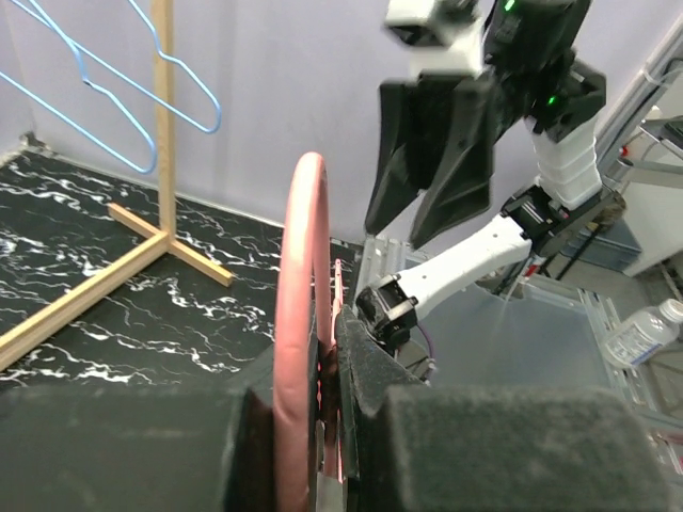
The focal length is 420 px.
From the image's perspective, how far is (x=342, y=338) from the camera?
0.349 ft

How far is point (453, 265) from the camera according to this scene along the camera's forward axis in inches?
23.41

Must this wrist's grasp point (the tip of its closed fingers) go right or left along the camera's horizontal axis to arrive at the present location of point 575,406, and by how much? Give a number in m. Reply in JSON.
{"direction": "right", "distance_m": 0.021}

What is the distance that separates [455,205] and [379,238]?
1.920 feet

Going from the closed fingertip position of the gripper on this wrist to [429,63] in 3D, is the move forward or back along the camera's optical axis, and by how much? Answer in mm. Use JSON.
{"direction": "forward", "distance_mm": 171}

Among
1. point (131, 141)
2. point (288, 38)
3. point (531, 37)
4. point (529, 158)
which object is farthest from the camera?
point (131, 141)

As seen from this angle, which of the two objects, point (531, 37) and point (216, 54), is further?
point (216, 54)

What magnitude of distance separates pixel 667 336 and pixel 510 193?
0.370m

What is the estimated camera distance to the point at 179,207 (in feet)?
2.719

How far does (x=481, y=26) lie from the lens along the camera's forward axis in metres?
0.304

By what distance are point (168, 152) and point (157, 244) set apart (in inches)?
6.73

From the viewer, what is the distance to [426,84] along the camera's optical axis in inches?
12.57

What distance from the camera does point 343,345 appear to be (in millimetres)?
102

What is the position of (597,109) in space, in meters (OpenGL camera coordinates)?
(0.245, 0.139, -0.385)

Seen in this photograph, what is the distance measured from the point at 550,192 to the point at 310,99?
41.1 cm

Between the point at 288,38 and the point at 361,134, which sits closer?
the point at 288,38

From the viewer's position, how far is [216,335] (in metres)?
0.646

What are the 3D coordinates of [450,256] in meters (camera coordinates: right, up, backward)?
(0.168, 0.003, -0.601)

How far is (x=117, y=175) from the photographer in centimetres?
85.3

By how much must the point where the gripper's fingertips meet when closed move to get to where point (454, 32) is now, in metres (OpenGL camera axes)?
(0.087, 0.180, -0.145)

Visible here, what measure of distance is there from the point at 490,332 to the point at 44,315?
28.77 inches

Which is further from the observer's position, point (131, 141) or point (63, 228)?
point (131, 141)

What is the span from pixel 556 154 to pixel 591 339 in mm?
556

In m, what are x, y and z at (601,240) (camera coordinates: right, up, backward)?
(1.529, 0.105, -2.365)

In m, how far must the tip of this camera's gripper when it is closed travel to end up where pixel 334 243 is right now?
0.718

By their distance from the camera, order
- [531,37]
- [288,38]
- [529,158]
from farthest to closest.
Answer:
[529,158]
[288,38]
[531,37]

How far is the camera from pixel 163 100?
0.552 metres
